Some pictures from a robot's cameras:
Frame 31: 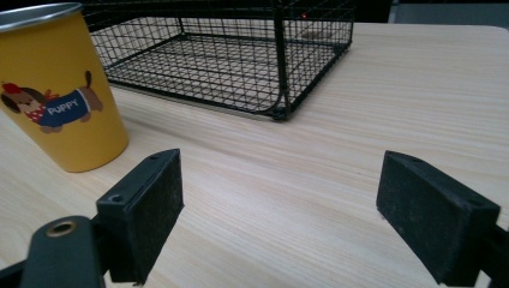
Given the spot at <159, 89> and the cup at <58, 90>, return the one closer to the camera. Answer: The cup at <58, 90>.
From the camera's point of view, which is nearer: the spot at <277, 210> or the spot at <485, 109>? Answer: The spot at <277, 210>.
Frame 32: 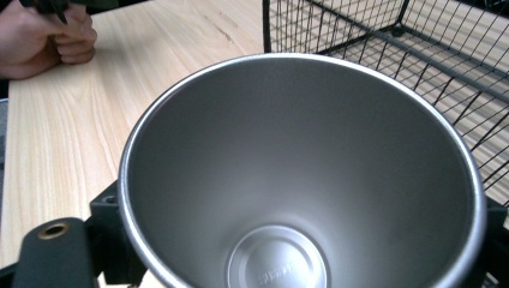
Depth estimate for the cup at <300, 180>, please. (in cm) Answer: 10.6 centimetres.
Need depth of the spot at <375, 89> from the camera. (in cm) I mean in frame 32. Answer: 7.7 centimetres.
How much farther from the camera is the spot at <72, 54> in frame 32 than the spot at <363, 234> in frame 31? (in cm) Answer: 16.6 centimetres.
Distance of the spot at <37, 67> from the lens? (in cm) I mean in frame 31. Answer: 15.8 centimetres.
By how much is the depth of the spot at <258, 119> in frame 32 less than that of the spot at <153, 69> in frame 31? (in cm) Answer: 28.4 centimetres.
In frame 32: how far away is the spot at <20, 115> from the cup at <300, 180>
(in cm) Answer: 31.3 centimetres.
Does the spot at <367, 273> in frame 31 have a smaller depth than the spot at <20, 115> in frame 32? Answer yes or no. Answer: Yes.
